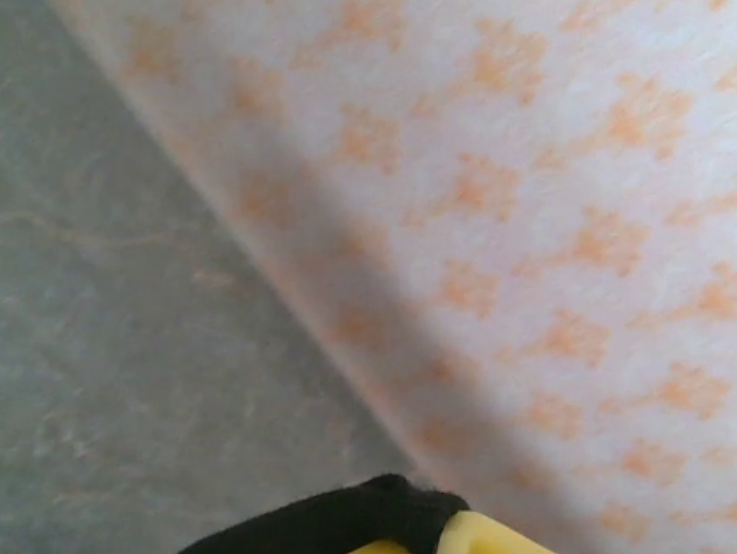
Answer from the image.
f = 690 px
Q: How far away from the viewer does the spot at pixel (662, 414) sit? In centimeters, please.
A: Estimated at 53.5 cm.
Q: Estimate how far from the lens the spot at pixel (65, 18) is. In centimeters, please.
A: Somewhere near 55.6 cm.
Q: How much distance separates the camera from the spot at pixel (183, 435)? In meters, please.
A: Looks like 0.522 m.
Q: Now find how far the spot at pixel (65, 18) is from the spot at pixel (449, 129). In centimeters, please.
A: Around 31.5 cm, point to point.
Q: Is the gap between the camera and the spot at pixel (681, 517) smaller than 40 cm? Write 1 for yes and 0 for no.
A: 0
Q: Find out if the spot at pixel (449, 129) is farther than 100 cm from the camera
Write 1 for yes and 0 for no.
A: 0
